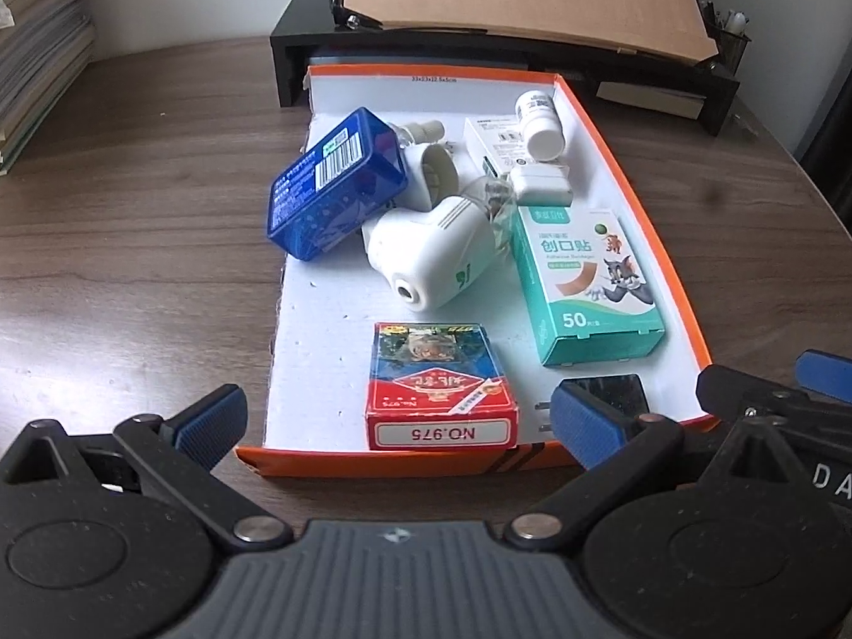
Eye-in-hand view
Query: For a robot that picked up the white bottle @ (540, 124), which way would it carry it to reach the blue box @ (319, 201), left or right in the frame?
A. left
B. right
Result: A
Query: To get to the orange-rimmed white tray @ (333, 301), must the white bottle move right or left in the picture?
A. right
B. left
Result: B
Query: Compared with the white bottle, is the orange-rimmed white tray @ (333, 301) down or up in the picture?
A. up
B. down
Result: B
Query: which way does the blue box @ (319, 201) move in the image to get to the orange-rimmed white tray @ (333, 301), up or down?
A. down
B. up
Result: A
